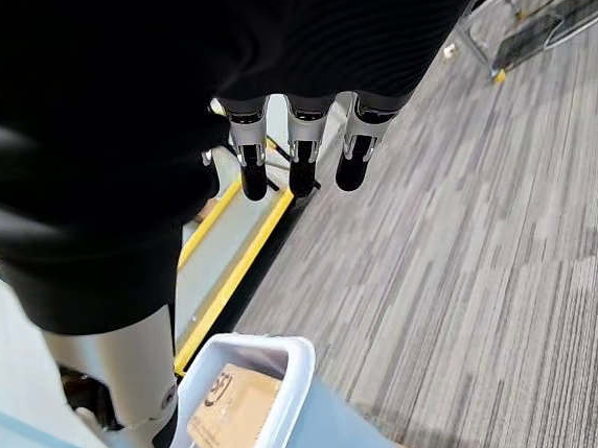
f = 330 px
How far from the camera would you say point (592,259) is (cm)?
66.3 centimetres

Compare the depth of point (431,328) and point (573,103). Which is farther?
Point (573,103)

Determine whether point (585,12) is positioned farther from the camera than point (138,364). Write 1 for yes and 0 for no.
1

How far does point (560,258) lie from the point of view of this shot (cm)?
70.7 centimetres

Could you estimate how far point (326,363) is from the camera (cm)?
100.2 centimetres

